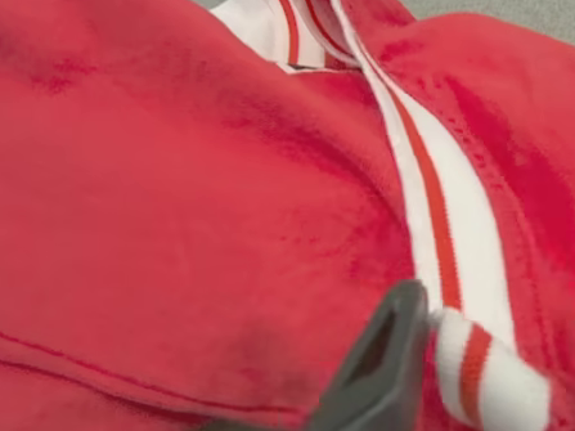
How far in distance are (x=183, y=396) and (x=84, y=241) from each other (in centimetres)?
5.4

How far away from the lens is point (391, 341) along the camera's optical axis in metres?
0.093

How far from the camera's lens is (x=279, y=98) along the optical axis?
0.179 meters

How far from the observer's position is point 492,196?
143 millimetres

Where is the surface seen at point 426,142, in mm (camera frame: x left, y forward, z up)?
(-34, 156, 18)

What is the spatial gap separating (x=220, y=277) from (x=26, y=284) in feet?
0.152

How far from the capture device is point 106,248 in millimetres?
171

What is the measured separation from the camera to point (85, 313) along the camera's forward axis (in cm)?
15.9

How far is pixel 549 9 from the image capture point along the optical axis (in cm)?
23.9

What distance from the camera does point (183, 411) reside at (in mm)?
139

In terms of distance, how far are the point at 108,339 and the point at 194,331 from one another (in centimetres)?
1.9

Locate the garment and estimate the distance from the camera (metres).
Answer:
(111,197), 0.182 metres

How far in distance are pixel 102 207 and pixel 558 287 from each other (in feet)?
0.382

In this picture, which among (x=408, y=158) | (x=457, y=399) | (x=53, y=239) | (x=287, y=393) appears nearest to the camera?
(x=457, y=399)

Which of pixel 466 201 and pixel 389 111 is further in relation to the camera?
pixel 389 111

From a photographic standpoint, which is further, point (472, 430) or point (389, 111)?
point (389, 111)

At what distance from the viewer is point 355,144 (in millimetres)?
162

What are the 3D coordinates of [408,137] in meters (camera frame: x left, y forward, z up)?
(-0.029, 0.157, 0.020)
